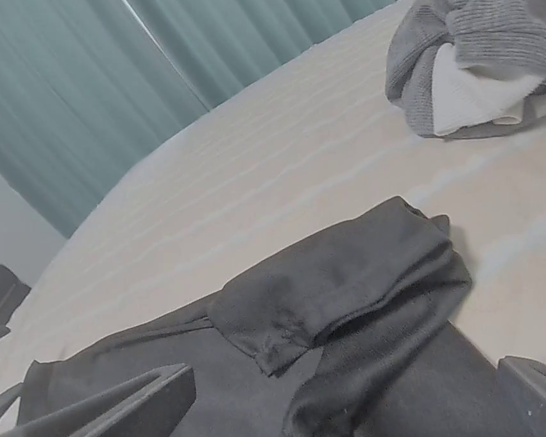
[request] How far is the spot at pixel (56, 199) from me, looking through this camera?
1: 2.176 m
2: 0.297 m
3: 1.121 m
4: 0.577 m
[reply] 1
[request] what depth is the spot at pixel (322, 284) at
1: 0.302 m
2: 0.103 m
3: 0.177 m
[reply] 3
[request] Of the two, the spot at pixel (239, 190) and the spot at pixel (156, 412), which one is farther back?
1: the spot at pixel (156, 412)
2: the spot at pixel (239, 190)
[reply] 2
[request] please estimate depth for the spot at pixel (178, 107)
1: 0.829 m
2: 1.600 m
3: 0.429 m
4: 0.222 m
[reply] 2
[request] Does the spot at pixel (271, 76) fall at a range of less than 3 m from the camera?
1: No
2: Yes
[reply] 2
